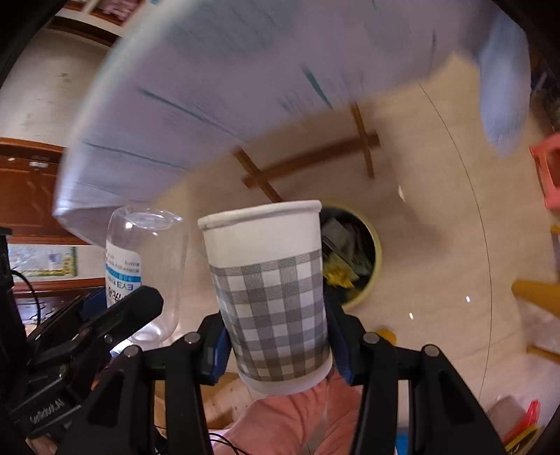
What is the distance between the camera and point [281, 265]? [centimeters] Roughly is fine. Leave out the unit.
7
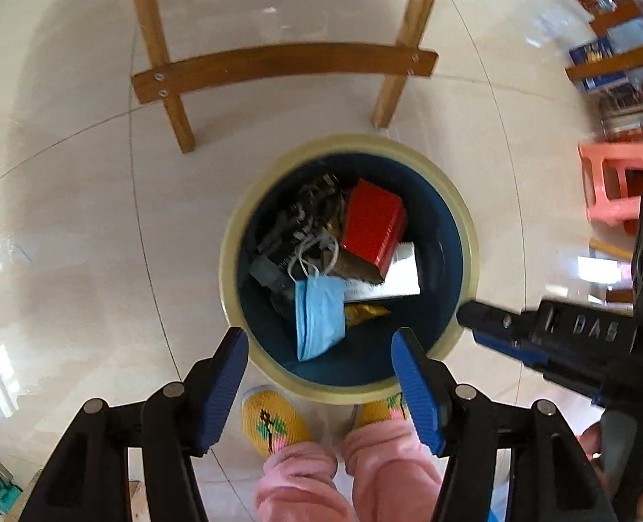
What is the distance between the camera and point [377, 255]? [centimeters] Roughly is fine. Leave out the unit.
28
